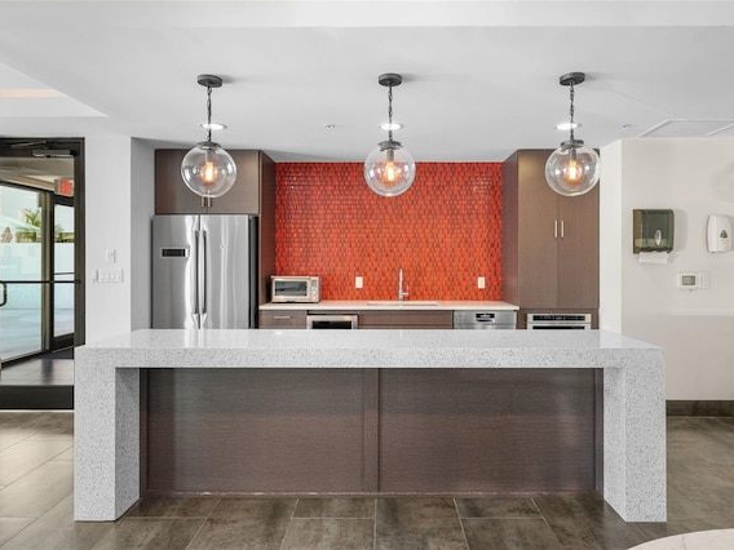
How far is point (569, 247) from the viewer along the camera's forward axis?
545 cm

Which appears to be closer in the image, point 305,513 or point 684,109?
point 305,513

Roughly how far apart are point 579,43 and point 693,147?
110 inches

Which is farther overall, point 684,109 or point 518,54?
point 684,109

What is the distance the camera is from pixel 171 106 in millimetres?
4083

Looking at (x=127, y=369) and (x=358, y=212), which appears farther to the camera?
(x=358, y=212)

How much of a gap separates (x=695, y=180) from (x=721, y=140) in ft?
1.29

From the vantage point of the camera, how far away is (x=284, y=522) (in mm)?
2945

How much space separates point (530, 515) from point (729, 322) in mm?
3192

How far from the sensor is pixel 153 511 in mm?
3083

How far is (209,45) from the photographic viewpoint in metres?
2.95

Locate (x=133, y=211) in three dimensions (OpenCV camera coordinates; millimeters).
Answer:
(-2017, -553, 5138)

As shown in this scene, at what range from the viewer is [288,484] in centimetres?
326

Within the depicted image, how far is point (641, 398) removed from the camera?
2.93 meters

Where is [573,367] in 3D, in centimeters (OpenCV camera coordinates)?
(101, 45, 288)

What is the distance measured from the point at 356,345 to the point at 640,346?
4.73 feet

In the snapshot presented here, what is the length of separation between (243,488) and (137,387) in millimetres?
799

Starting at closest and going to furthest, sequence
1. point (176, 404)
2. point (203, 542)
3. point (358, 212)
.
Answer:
point (203, 542)
point (176, 404)
point (358, 212)

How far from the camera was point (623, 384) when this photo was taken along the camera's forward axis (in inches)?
115

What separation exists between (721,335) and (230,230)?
444 centimetres

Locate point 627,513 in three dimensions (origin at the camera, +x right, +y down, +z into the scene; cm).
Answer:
(130, 119, 292)

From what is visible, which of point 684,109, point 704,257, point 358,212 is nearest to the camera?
point 684,109

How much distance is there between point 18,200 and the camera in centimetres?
531
